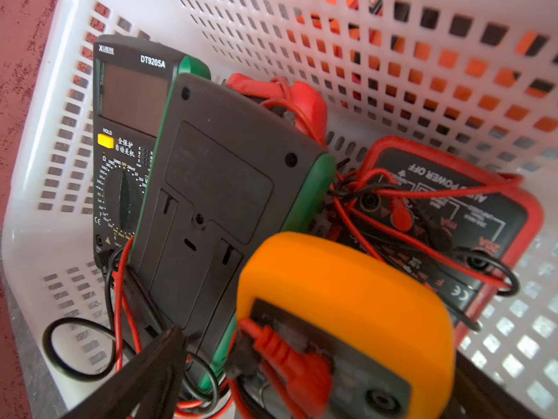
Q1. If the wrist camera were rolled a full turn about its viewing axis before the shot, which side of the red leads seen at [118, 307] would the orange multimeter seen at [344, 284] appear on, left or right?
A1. right

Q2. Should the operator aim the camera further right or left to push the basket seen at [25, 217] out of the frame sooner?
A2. right

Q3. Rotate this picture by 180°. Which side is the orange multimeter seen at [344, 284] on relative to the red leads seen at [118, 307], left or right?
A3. left

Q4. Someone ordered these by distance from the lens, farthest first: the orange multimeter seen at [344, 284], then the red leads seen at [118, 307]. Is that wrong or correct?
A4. wrong

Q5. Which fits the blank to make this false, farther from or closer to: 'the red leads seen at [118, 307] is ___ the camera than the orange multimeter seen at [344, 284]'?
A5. closer to

